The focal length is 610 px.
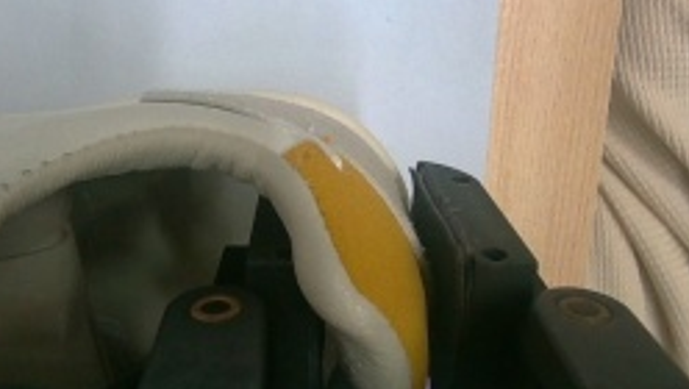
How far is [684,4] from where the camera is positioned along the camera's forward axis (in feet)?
0.674

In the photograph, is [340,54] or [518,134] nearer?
[340,54]

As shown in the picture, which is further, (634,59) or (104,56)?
(634,59)

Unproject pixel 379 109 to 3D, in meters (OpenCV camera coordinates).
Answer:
(0.007, -0.018, 0.131)

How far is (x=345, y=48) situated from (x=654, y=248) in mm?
169

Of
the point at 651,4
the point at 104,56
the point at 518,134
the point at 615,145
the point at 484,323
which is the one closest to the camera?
the point at 484,323

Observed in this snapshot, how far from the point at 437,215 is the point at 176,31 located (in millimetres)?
67

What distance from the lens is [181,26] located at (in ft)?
0.393

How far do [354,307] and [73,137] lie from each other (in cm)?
3.7

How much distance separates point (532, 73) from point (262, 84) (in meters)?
0.075

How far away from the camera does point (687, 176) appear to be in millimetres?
226

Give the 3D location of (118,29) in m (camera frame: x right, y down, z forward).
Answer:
(-0.045, -0.033, 0.118)

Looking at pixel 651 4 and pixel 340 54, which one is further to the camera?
pixel 651 4

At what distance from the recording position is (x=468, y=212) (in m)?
0.089

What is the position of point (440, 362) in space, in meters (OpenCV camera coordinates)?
(0.013, 0.022, 0.082)

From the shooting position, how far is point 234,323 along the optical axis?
0.071 meters

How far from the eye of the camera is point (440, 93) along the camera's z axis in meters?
0.133

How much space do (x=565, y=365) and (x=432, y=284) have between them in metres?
0.024

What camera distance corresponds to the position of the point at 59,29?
11.5 centimetres

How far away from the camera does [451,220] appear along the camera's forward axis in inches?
3.38

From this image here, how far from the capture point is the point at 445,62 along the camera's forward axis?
13.2 cm

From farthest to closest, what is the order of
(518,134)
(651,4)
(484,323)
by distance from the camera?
(651,4)
(518,134)
(484,323)

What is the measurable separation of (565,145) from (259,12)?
3.61 inches
